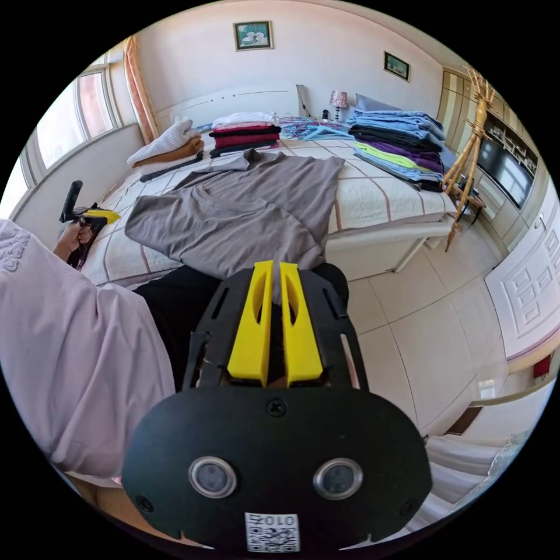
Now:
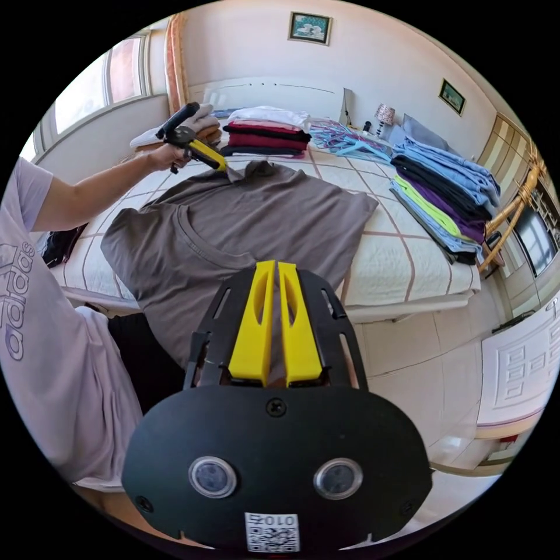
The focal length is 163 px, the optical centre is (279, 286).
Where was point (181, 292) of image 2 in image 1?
[212, 234]
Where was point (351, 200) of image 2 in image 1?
[324, 163]
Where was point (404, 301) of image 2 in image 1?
[389, 222]
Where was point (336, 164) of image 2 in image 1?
[306, 146]
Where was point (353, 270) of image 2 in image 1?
[339, 199]
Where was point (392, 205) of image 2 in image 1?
[357, 162]
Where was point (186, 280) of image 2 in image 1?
[215, 225]
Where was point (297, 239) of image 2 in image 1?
[292, 188]
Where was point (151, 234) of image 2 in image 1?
[176, 208]
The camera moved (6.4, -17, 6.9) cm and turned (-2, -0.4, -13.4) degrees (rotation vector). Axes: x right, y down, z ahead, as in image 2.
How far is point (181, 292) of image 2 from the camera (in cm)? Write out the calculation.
Same point in image 1: (212, 234)
Lens distortion: too large to triangulate
Estimated depth ~ 26.1 cm
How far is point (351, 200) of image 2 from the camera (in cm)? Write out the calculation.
Same point in image 1: (324, 163)
Lens distortion: too large to triangulate
Estimated depth ~ 39.4 cm
